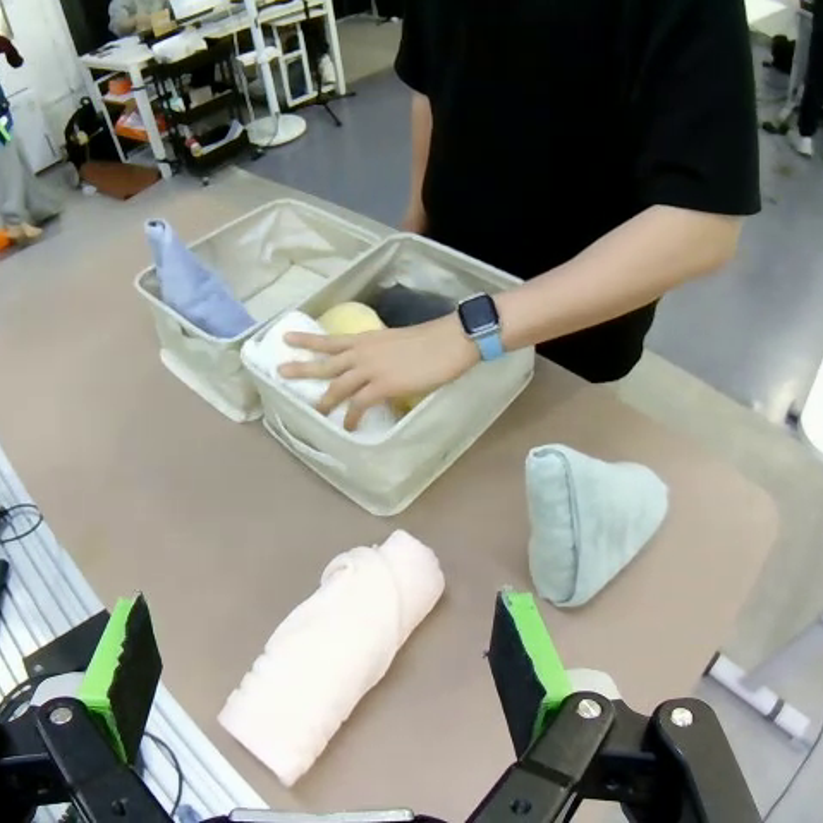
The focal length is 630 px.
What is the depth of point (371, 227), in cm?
258.5
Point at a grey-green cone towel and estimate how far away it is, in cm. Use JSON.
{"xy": [590, 518], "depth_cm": 48.1}
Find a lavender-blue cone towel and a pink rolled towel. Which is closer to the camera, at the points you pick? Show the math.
Lavender-blue cone towel: pixel (189, 284), depth ≈ 76.9 cm
Pink rolled towel: pixel (337, 652), depth ≈ 49.9 cm
Depths: 49.9 < 76.9
Answer: pink rolled towel
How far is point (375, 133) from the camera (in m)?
3.24
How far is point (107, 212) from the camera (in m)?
3.08
